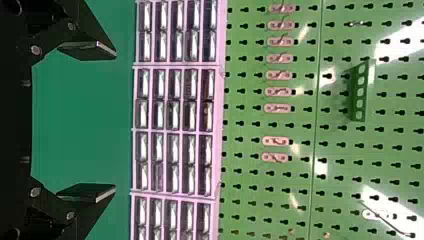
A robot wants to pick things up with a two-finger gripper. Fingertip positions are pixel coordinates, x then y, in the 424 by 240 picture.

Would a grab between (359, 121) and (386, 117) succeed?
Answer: No

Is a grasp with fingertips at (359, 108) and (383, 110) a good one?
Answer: No

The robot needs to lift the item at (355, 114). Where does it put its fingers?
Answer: [[349, 98], [377, 101]]

